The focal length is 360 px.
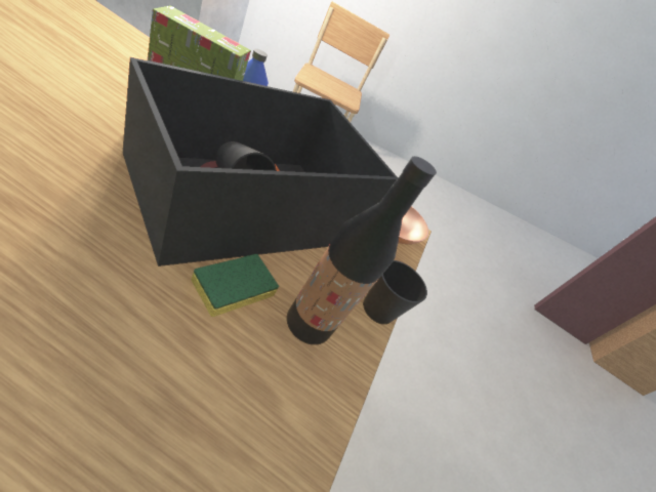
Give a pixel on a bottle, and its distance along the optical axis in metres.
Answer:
(356,258), 0.410 metres

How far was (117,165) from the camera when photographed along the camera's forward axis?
23.75 inches

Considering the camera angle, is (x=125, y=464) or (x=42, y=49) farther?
(x=42, y=49)

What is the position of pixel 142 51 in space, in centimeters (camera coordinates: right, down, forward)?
(-47.0, -49.4, 91.1)

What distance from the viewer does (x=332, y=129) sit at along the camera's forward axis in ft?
2.470

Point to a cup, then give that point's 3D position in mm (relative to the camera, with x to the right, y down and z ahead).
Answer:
[386,300], at (93, 87, 568)

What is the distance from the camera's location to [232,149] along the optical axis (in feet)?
1.904

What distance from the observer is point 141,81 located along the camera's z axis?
1.617 ft

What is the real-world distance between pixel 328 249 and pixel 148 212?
0.909ft

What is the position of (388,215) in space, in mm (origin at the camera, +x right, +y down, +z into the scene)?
(67, -33, 391)

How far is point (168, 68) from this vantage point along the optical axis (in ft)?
1.818

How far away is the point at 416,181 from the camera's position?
0.362 metres

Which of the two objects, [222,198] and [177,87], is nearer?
[222,198]

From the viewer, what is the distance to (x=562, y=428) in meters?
1.757

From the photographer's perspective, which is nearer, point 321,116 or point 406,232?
point 321,116

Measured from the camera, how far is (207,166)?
0.622m

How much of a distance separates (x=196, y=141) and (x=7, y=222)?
31.8 centimetres

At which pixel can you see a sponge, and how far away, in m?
[234,284], 0.507 m

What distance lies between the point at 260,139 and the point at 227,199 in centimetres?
31.6

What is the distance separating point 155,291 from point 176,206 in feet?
0.406
